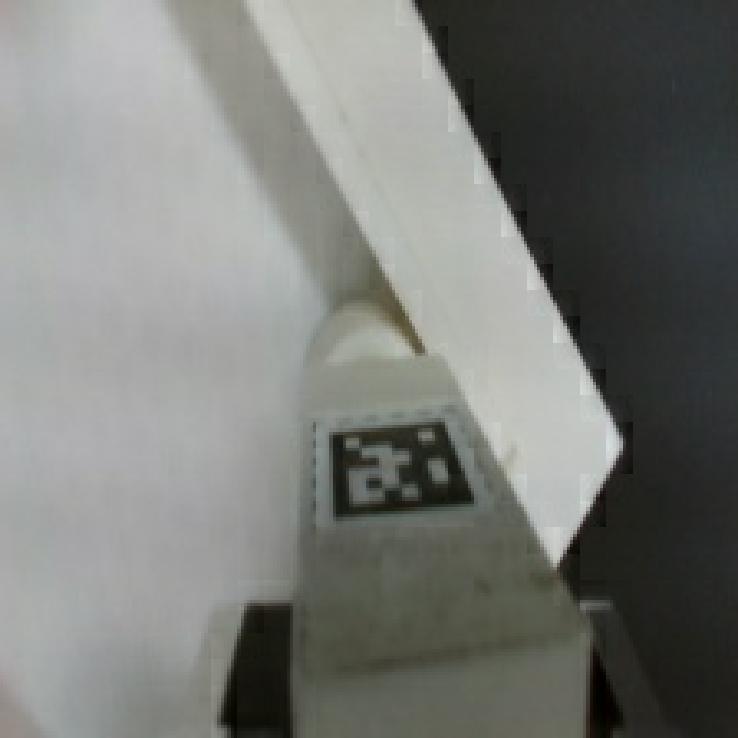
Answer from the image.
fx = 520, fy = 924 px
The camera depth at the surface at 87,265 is 13.9 centimeters.
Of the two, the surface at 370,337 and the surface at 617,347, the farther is the surface at 617,347.
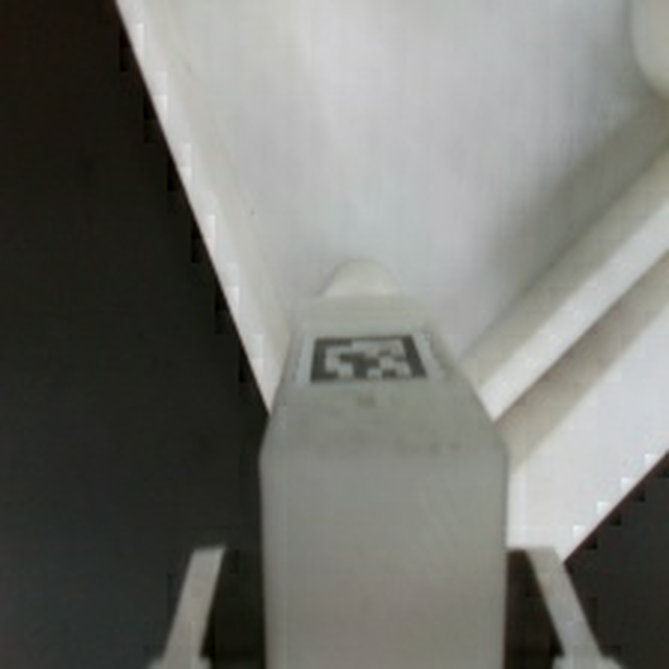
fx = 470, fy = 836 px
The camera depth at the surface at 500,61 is 14.8 centimeters.
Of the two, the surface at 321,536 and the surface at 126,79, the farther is the surface at 126,79.
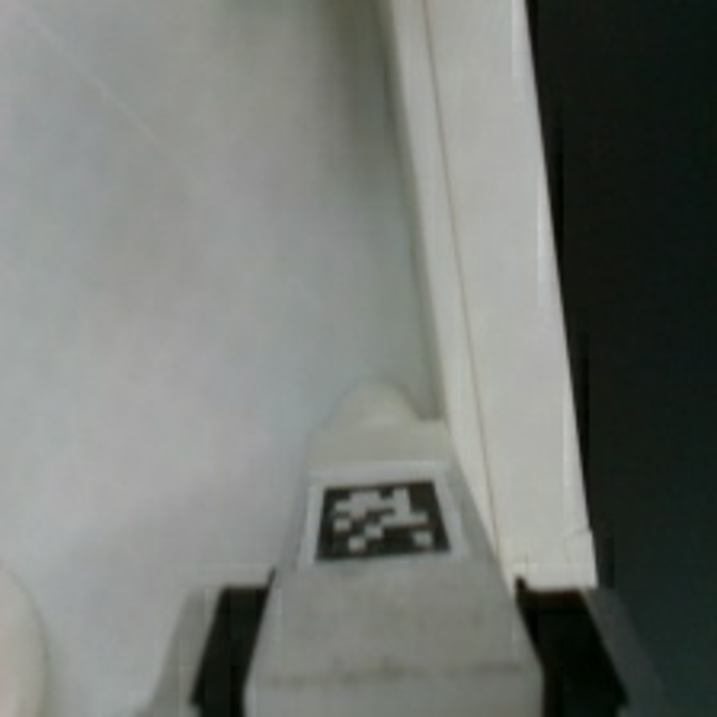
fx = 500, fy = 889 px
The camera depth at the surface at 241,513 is 14.2 centimeters.
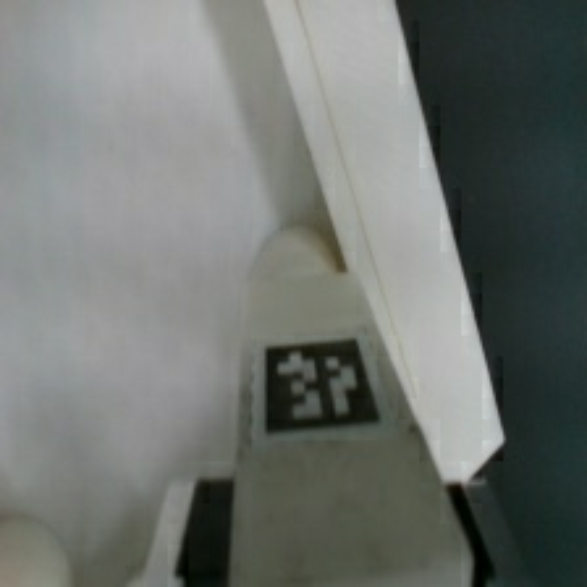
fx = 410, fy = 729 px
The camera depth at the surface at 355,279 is 11.1 centimeters.
